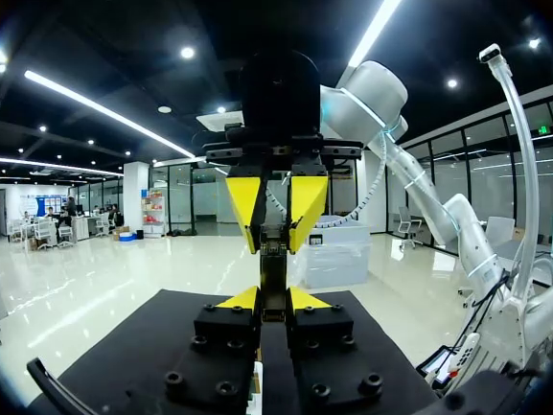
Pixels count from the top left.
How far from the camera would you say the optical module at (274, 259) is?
0.4 feet
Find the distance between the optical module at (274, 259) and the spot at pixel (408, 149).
18.2 feet
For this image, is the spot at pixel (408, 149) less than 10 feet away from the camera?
no
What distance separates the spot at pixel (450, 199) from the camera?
1.6 feet
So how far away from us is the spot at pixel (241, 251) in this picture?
13.7 feet
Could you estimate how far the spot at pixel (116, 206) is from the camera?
17.4 feet
